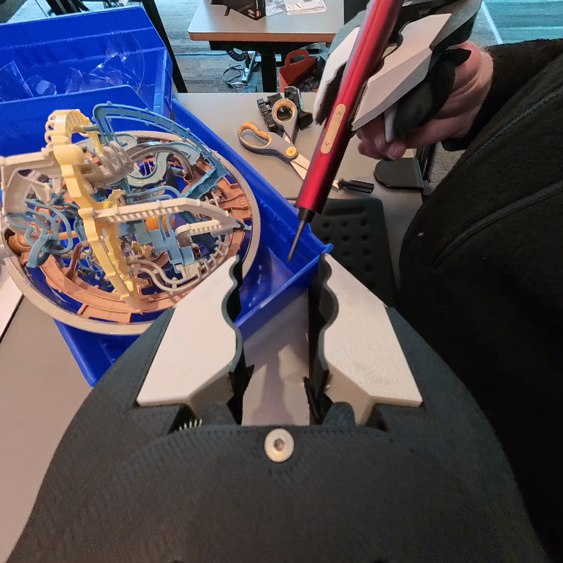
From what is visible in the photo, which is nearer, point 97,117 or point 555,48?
point 97,117

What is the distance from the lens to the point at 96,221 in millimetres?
148

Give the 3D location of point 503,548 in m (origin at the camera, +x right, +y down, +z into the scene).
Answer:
(0.035, 0.043, 0.038)

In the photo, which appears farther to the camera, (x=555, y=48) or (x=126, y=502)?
(x=555, y=48)

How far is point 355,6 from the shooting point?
1.482 meters

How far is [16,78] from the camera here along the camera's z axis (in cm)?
38.9

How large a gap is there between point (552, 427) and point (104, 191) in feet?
1.101

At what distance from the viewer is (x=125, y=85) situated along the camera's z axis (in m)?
0.300

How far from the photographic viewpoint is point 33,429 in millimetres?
251

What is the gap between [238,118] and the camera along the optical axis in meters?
0.422

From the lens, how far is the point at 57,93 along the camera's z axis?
443 mm

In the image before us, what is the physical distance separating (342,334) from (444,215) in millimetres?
169

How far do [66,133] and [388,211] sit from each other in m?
0.341

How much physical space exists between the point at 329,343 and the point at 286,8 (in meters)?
1.785

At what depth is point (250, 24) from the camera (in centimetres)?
115.5

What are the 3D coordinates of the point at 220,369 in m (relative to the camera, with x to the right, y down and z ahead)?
(-0.018, 0.026, 0.069)

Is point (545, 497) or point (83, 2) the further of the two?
point (83, 2)
